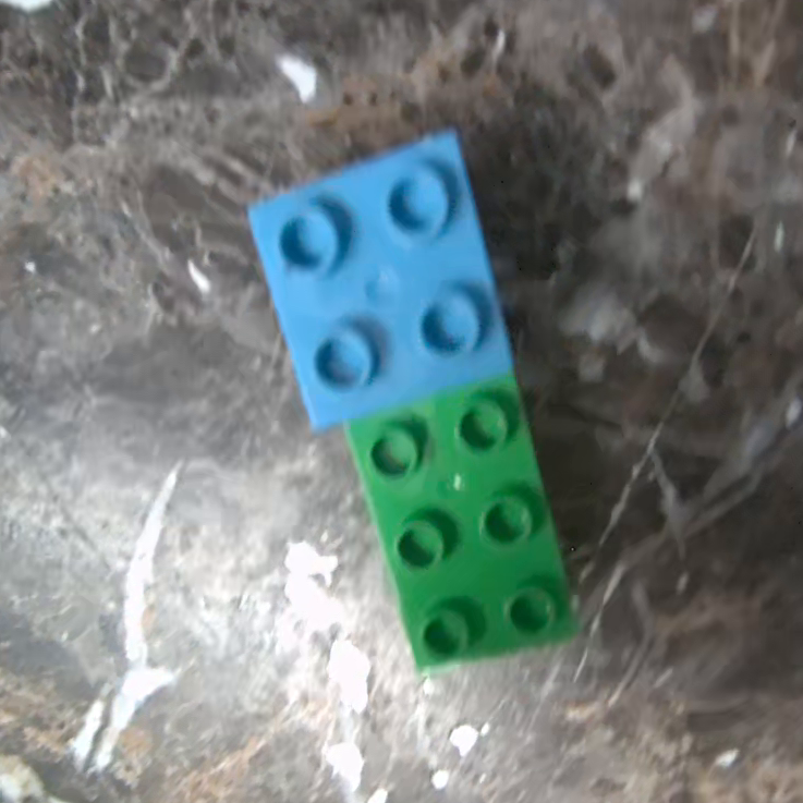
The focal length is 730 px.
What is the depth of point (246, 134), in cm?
14.1
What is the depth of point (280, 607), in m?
0.160
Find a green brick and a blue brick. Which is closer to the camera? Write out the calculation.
Green brick: pixel (450, 474), depth ≈ 13.0 cm
Blue brick: pixel (370, 243), depth ≈ 10.6 cm
Comparison: 10.6 < 13.0
Closer: blue brick
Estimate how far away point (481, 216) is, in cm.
14.1
